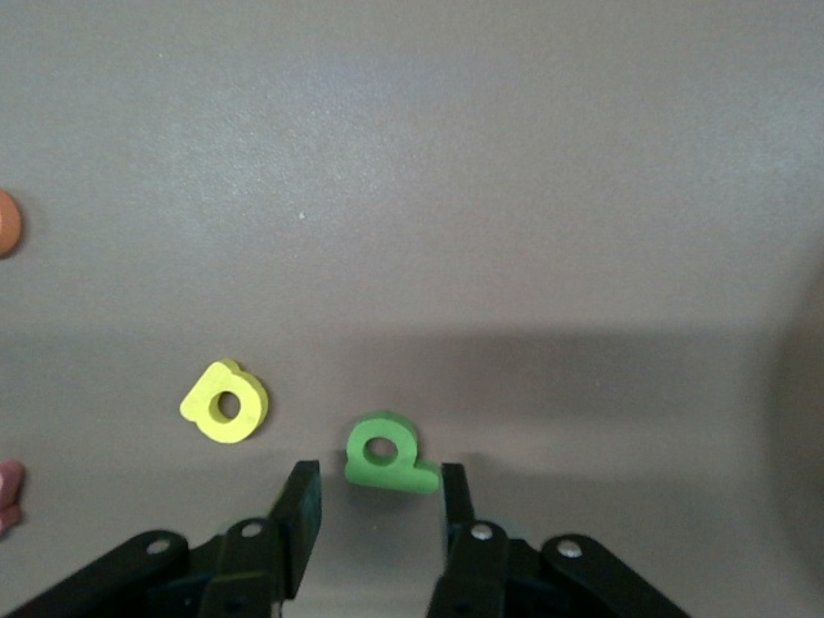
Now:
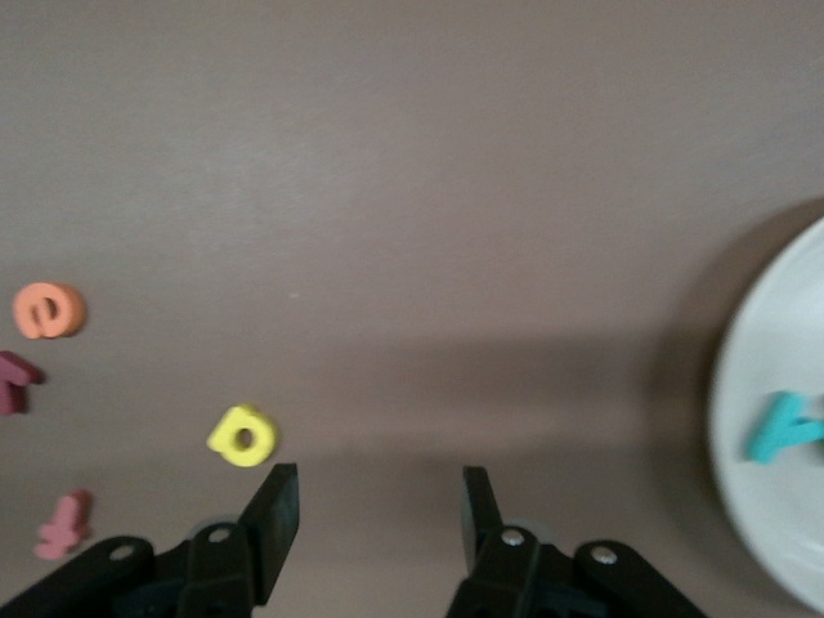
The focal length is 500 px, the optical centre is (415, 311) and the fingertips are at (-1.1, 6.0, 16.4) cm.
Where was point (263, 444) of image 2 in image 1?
[249, 415]
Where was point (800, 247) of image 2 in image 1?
out of view
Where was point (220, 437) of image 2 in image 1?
[197, 401]
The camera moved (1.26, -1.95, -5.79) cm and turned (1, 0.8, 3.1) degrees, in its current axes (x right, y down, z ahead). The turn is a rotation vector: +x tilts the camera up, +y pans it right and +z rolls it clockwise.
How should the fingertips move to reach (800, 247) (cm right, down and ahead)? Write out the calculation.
Same point in image 1: out of view, so can't triangulate
Depth ≈ 19.7 cm
Right of the camera ≈ 15.4 cm
Down from the camera ≈ -2.5 cm
Offset = (right, down, depth) - fingertips = (15.4, -2.5, 19.7) - (-1.1, 6.0, 16.4) = (16.5, -8.5, 3.3) cm
Is that point where the fingertips would close? no
